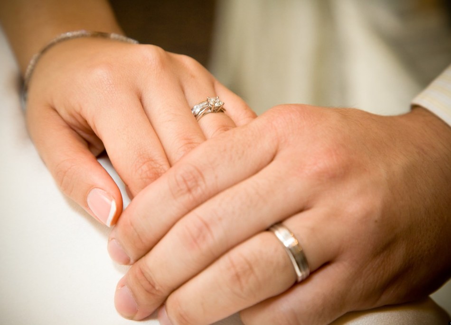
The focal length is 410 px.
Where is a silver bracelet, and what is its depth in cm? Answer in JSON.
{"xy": [61, 40], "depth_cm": 20.2}
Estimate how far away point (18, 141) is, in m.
0.181
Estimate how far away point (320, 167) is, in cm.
14.0
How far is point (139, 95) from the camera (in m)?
0.165
